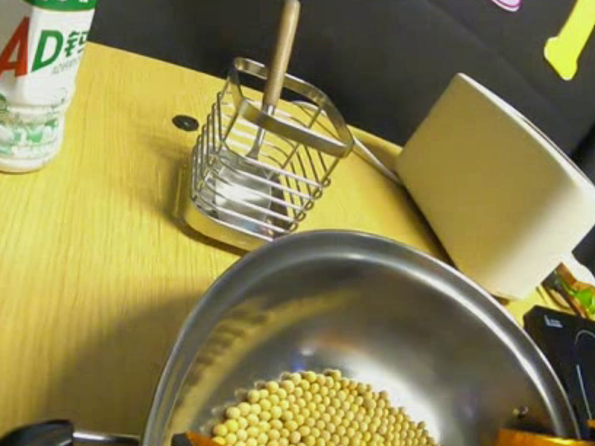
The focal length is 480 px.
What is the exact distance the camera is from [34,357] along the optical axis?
0.548 ft

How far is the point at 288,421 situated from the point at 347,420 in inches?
1.63

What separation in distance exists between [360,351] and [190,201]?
0.475ft

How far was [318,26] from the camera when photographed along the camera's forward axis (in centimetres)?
64.2

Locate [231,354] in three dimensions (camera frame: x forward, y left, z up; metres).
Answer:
(0.201, 0.026, -0.065)

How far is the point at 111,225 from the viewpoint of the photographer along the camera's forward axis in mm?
257

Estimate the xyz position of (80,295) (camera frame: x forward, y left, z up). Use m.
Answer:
(0.207, 0.102, -0.040)

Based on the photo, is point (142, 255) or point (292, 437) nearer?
point (292, 437)

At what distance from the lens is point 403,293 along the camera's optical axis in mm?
259

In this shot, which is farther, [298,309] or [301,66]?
[301,66]

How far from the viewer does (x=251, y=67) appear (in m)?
0.321

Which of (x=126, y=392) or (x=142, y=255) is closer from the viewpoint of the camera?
(x=126, y=392)

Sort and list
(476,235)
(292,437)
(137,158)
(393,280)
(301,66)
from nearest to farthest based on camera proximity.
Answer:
1. (292,437)
2. (393,280)
3. (137,158)
4. (476,235)
5. (301,66)

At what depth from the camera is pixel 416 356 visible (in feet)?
0.896

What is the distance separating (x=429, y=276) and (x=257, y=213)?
0.118 metres

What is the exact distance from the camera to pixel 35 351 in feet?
0.557

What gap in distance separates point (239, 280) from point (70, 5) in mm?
169

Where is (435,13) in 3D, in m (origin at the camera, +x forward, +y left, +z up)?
(0.679, -0.265, 0.365)

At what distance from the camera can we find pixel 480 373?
0.892ft

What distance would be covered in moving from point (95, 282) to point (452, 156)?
41.2 cm

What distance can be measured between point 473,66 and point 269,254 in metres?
0.747

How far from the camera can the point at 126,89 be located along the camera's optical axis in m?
0.408

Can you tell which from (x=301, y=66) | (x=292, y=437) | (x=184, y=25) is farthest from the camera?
(x=301, y=66)
